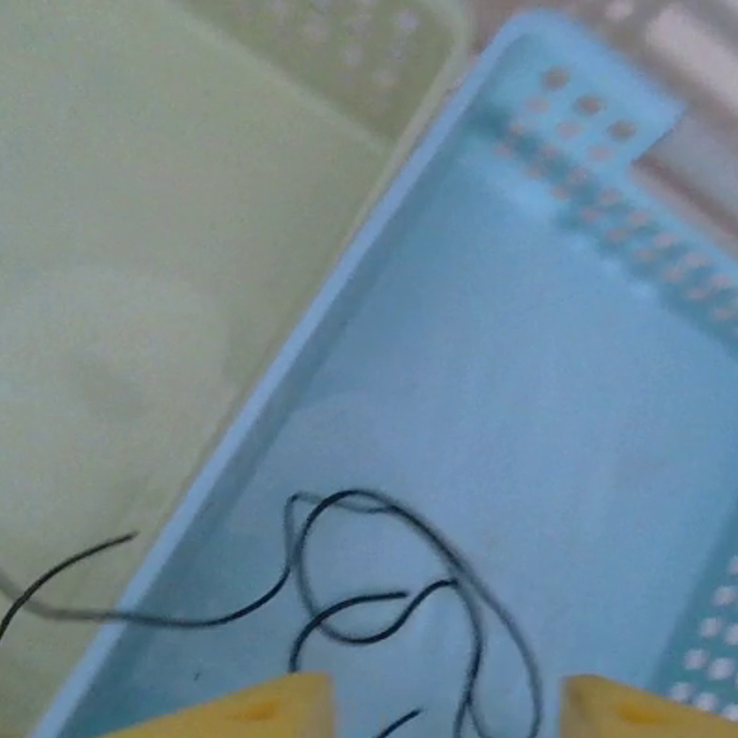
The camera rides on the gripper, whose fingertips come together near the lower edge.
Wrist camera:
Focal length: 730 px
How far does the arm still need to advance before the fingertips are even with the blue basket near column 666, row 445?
About 21.9 cm, forward only.
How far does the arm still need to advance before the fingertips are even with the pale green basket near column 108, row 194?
About 21.2 cm, forward only.
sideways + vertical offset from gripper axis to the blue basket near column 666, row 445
Go 9.7 cm right and 7.1 cm down.
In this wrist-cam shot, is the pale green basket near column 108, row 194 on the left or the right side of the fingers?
Pretty sure it's left.
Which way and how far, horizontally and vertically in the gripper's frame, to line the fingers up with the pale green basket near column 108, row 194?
Shift 12.5 cm left and 3.5 cm up.
